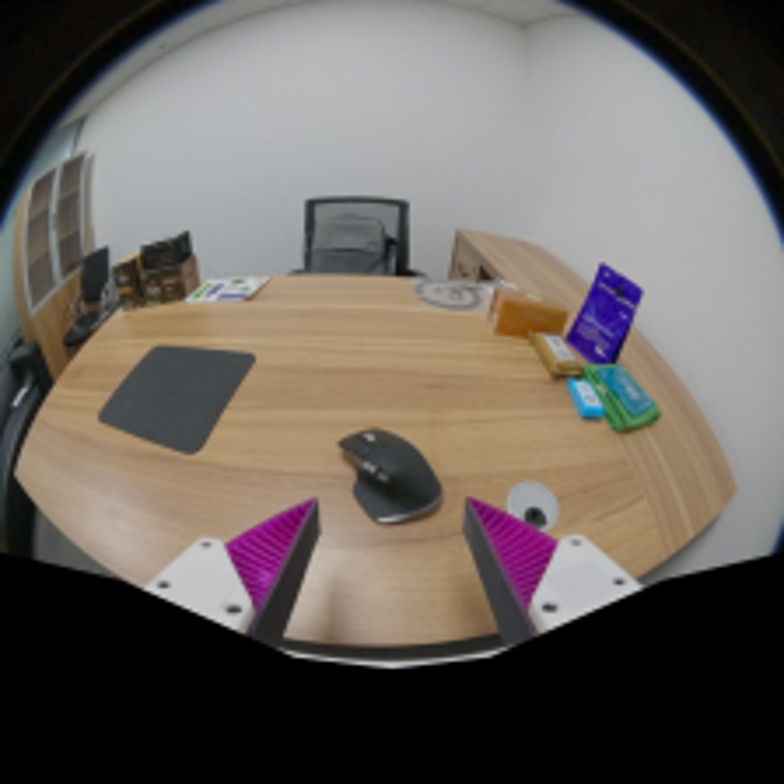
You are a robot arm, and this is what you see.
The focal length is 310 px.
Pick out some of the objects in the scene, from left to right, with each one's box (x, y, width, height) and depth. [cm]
- black mouse pad: [98, 346, 158, 109], 37.4 cm
- black office chair: [301, 196, 119, 80], 102.5 cm
- black computer mouse: [340, 427, 101, 98], 28.0 cm
- orange cardboard box: [490, 290, 80, 46], 54.4 cm
- round desk grommet: [508, 483, 52, 49], 30.4 cm
- brown snack packet: [532, 332, 52, 46], 48.2 cm
- purple package: [567, 262, 77, 102], 50.0 cm
- small blue packet: [567, 378, 39, 42], 42.1 cm
- green wipes packet: [584, 364, 78, 66], 39.5 cm
- small blue packet: [595, 364, 59, 52], 44.5 cm

